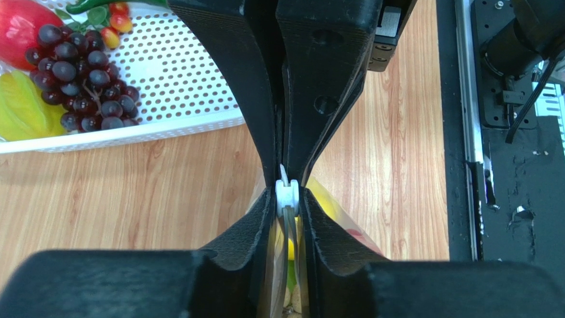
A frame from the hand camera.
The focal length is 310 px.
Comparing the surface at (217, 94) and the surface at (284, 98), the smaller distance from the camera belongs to the surface at (284, 98).
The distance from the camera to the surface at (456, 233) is 14.5 inches.
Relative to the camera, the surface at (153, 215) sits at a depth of 14.3 inches.
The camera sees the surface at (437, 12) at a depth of 17.6 inches.
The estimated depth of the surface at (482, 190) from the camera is 14.9 inches.
